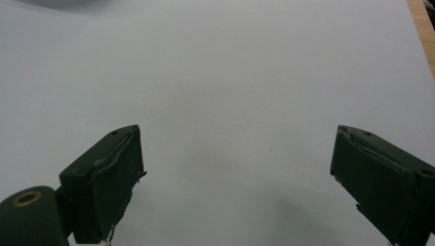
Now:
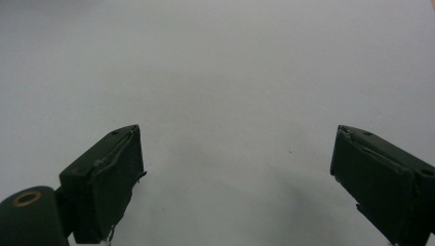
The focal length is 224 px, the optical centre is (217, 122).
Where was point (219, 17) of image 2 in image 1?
[206, 27]
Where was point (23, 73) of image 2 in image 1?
[23, 86]
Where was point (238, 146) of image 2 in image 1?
[223, 147]
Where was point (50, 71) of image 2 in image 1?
[49, 83]
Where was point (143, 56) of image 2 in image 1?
[134, 67]
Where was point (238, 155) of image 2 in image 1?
[223, 156]
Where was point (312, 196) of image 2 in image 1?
[293, 192]
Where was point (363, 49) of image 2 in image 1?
[345, 52]
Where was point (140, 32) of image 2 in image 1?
[132, 44]
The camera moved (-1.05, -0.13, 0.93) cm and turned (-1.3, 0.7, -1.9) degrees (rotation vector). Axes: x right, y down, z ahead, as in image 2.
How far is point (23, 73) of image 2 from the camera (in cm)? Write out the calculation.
In image 1: (23, 86)
Lens distortion: small
Without the rotation = (23, 86) rotated by (1.3, -0.7, 1.9) degrees = (19, 74)
Parallax in x = 19 - 23 = -4 px, too small to triangulate
Estimated depth ≈ 14.4 cm
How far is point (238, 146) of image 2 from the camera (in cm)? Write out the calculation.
In image 1: (223, 147)
Lens distortion: small
Without the rotation = (223, 147) rotated by (1.3, -0.7, 1.9) degrees = (220, 142)
Parallax in x = 220 - 238 = -18 px
Pixels from centre = 220 - 217 = 3 px
Depth = (focal length * move right - pixels from centre * move ahead) / parallax = (224 * (-1.05) - 3 * 0.93) / (-18) = (-235.2 - 2.79) / (-18) = -237.99 / (-18) = 13.2 cm
